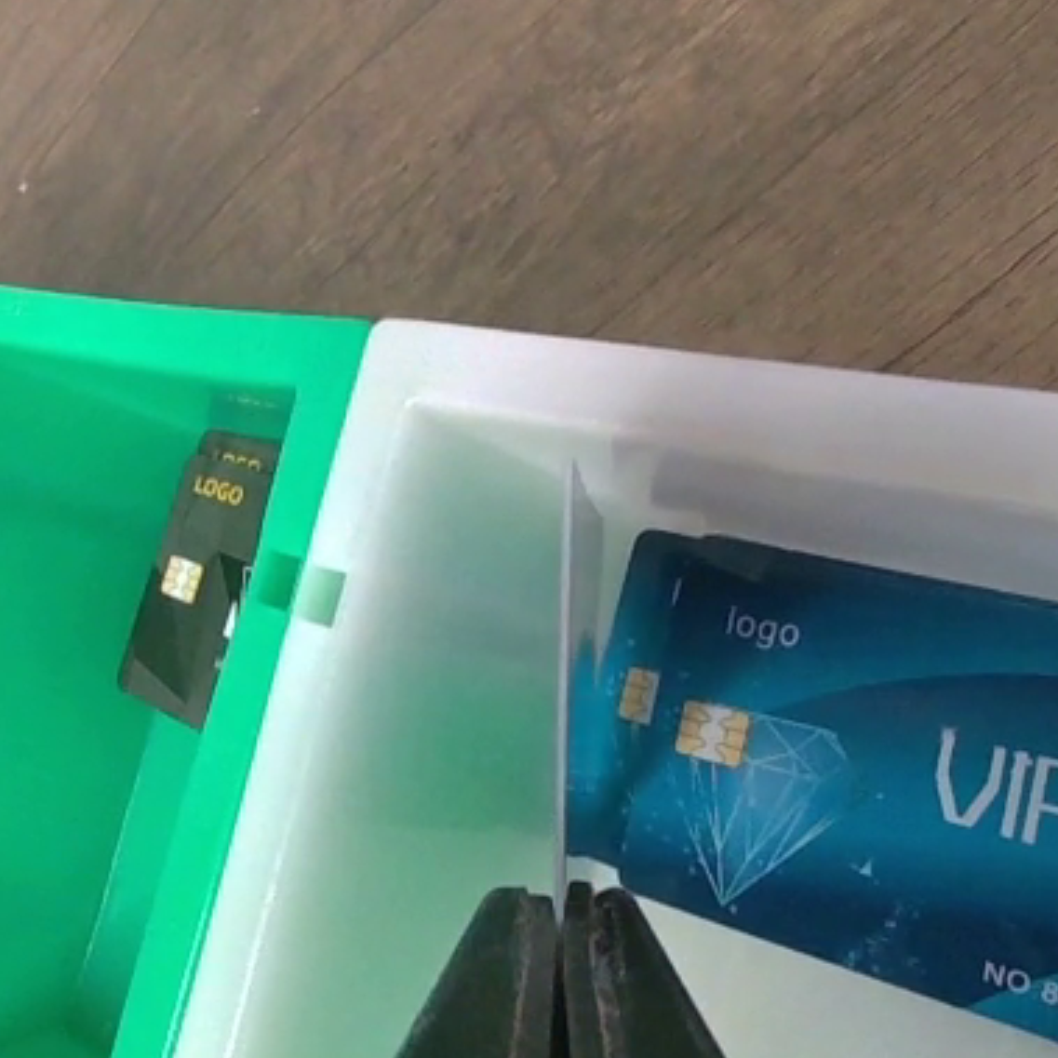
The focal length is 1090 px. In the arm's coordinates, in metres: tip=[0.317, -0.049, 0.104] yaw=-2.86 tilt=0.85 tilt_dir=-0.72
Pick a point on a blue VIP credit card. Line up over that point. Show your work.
Blue VIP credit card: at (967, 813)
Where the gripper would land: (821, 912)
Gap right in the picture ≈ 0.022 m
Gap up in the picture ≈ 0.014 m
Picture right, in the arm's axes = (cos(yaw), sin(yaw)) = (cos(-2.86), sin(-2.86)) = (-0.961, -0.278)
Picture up, in the arm's axes = (-sin(yaw), cos(yaw)) = (0.278, -0.961)
Move = gap right * picture right + gap up * picture up = 0.022 * (-0.961, -0.278) + 0.014 * (0.278, -0.961) = (-0.017, -0.020) m
New position = tip + move = (0.317, -0.049) + (-0.017, -0.020) = (0.300, -0.069) m
Length of the move = sqrt((-0.017)^2 + (-0.020)^2) = 0.026 m
Lined up before moving (within 0.02 m)? 0.026 >= 0.02, so no
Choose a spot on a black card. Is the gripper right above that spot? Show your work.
Black card: at (199, 576)
Where the gripper would land: (821, 912)
Gap right in the picture ≈ -0.127 m
Gap up in the picture ≈ 0.063 m
Picture right, in the arm's axes = (cos(yaw), sin(yaw)) = (cos(-2.86), sin(-2.86)) = (-0.961, -0.278)
Picture up, in the arm's axes = (-sin(yaw), cos(yaw)) = (0.278, -0.961)
Move = gap right * picture right + gap up * picture up = -0.127 * (-0.961, -0.278) + 0.063 * (0.278, -0.961) = (0.140, -0.025) m
New position = tip + move = (0.317, -0.049) + (0.140, -0.025) = (0.457, -0.074) m
Length of the move = sqrt(0.140^2 + (-0.025)^2) = 0.142 m
Lined up (within 0.02 m)? 0.142 >= 0.02, so no
